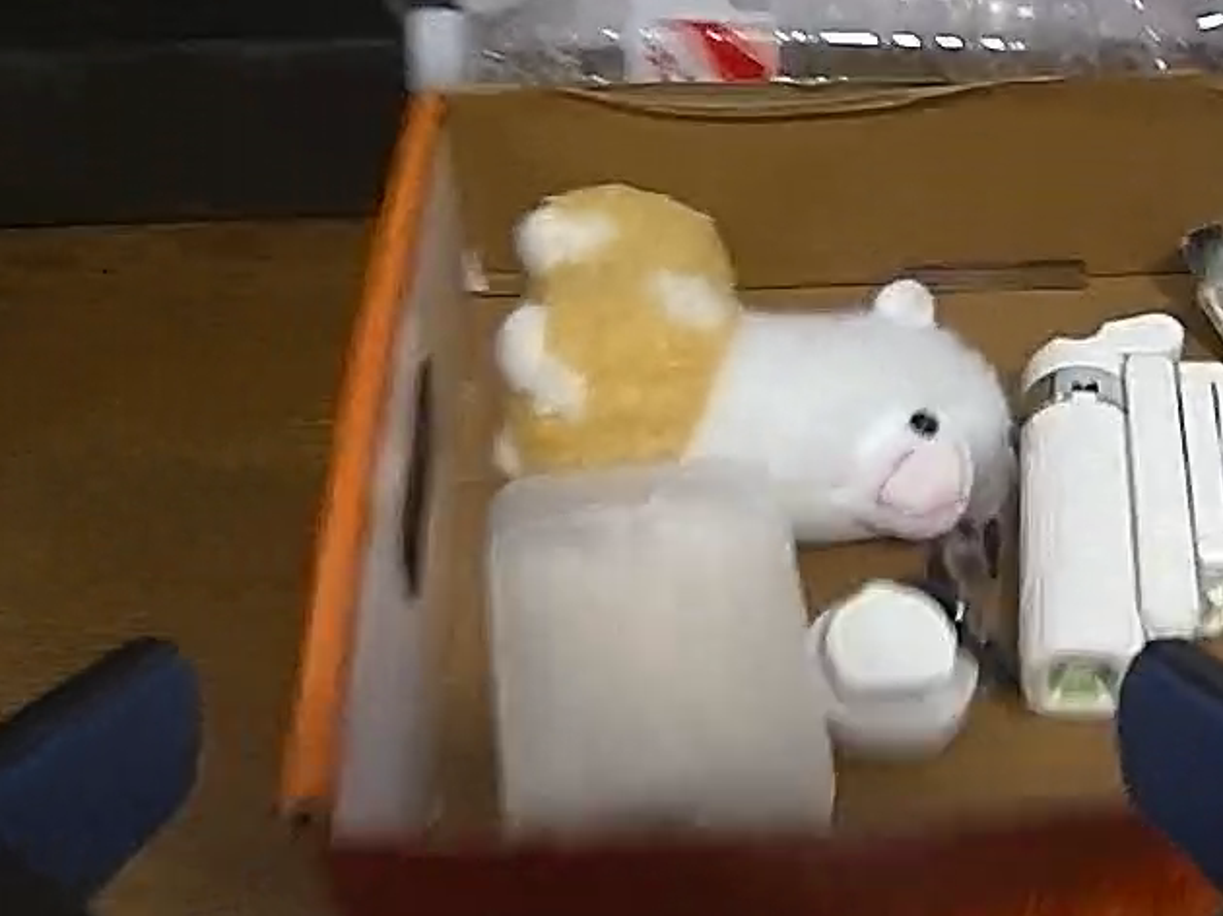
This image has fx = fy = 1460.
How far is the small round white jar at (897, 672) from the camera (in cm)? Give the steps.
True size ≈ 3.8 cm
Edges: (879, 581), (914, 756)
Size in pixels = √((914 − 879)² + (756 − 581)²) = 178 px
Distance from the camera = focal length × true size / size in pixels = 1460 × 3.8 / 178 = 31.2 cm
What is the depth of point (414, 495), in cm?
30.6
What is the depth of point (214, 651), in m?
0.32
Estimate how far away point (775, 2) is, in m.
0.44
